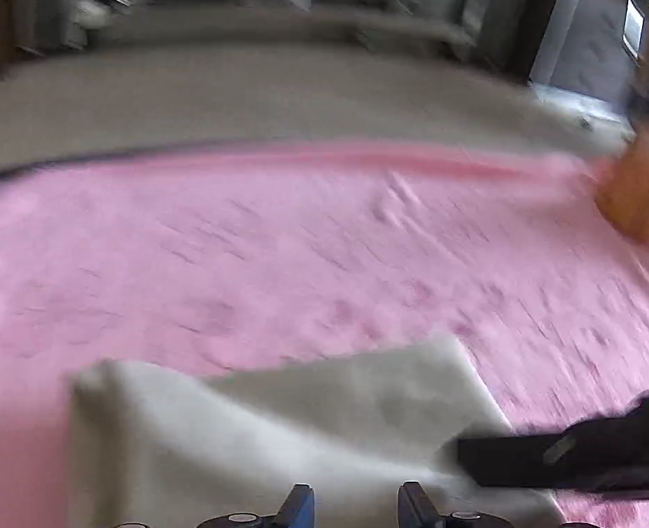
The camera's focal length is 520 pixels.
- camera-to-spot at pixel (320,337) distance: 27.4 centimeters
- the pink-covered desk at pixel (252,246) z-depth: 33.0 centimeters
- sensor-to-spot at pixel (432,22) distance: 202.7 centimeters
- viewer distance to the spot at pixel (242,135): 131.0 centimeters
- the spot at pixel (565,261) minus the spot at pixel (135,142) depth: -85.8 centimeters
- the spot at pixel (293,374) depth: 23.2 centimeters
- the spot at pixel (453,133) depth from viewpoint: 153.5 centimeters
